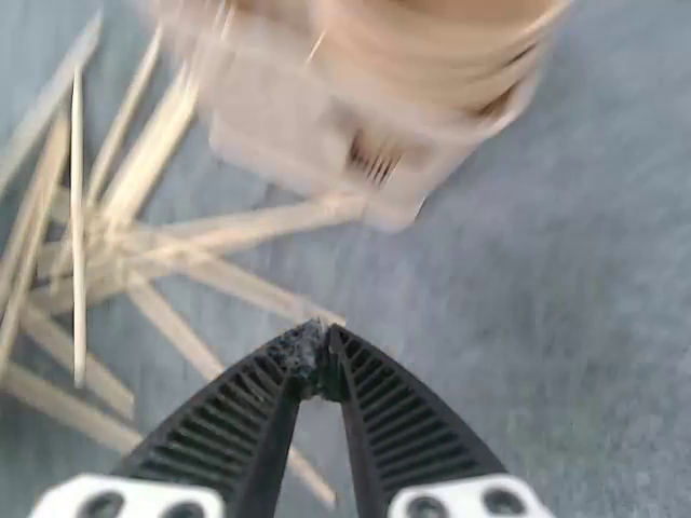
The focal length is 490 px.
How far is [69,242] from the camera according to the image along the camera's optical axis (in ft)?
0.998

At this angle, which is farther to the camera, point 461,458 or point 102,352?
point 102,352

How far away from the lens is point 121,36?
0.331 metres

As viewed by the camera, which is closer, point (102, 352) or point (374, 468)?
point (374, 468)

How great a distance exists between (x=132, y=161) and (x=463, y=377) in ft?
0.816

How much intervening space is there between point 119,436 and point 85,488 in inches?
9.59

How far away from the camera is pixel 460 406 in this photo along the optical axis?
0.298 meters

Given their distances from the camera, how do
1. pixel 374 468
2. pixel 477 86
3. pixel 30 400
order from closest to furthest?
pixel 374 468
pixel 477 86
pixel 30 400

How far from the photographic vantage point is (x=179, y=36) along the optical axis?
0.659ft

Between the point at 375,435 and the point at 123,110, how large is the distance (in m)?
0.300

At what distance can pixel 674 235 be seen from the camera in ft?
1.058

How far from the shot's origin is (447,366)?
0.302 metres

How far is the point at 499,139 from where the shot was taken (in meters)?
0.328

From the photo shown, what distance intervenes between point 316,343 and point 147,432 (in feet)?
0.693

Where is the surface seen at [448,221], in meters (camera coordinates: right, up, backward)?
(0.070, 0.021, -0.316)

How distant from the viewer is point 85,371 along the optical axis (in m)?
0.292

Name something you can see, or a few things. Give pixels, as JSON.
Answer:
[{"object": "basket", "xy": [292, 139]}, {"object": "paper cups", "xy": [433, 53]}]

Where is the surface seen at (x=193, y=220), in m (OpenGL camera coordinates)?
(-0.093, 0.022, -0.309)
